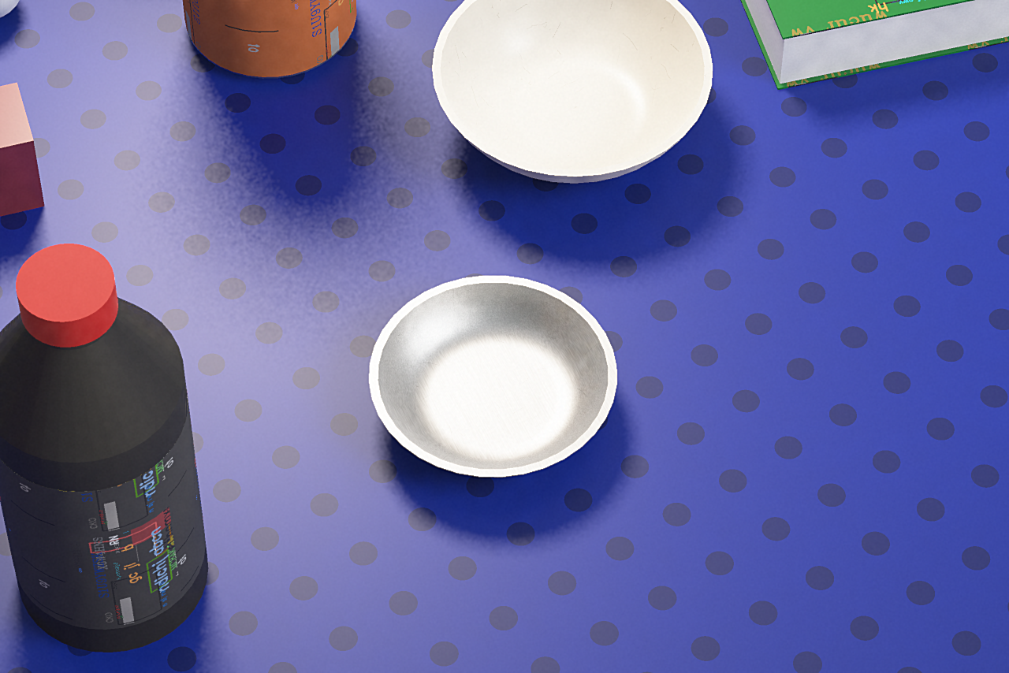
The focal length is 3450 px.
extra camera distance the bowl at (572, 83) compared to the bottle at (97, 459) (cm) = 24
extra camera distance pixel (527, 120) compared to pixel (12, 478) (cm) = 20
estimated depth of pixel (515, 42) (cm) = 131
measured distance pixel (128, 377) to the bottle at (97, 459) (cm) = 3
